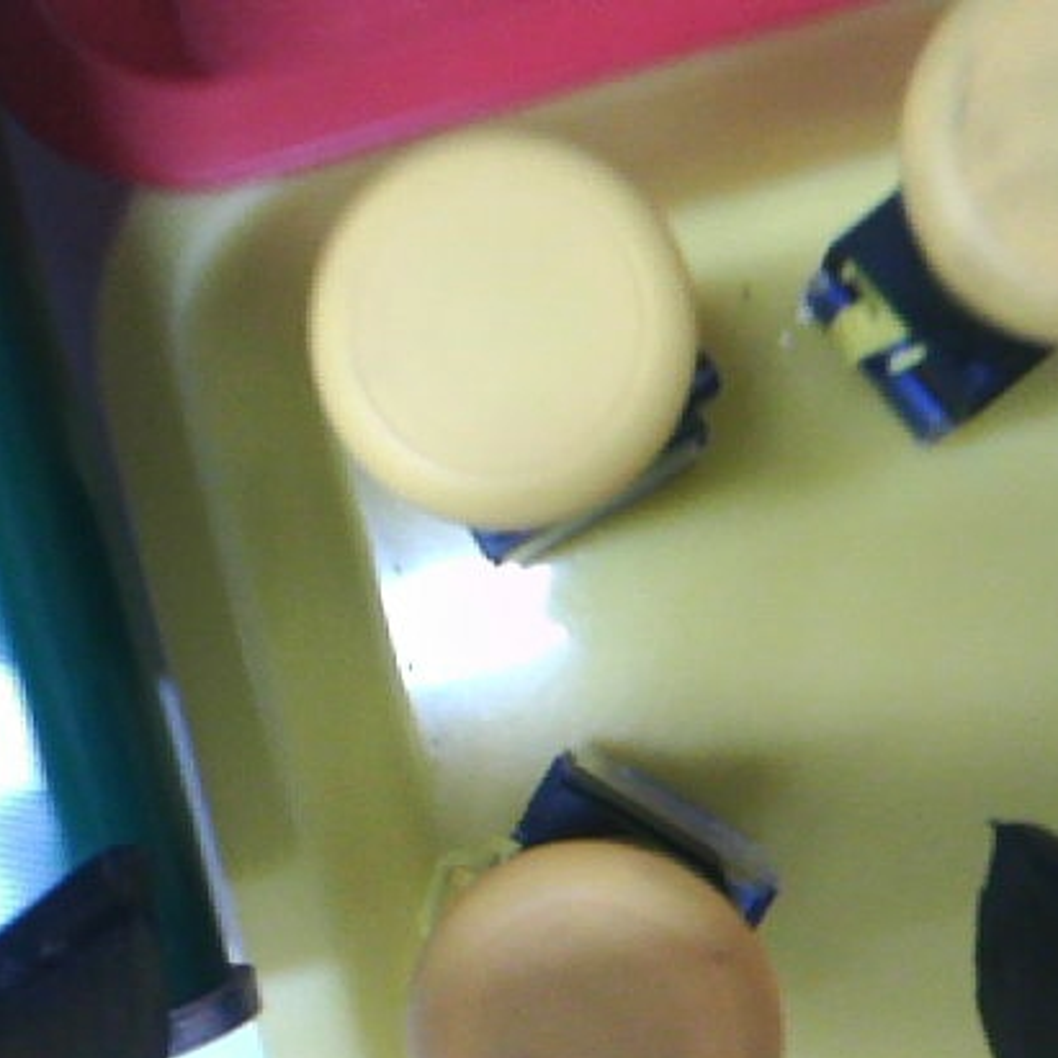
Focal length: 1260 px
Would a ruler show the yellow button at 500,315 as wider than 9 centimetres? No
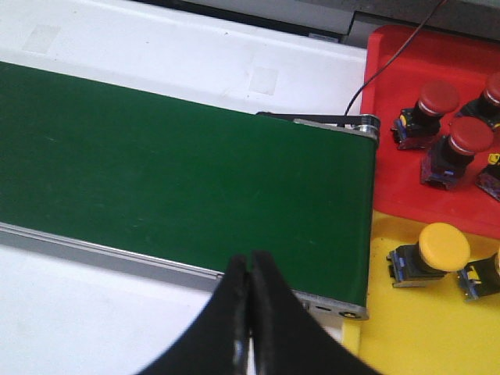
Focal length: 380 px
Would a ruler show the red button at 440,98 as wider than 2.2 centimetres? Yes
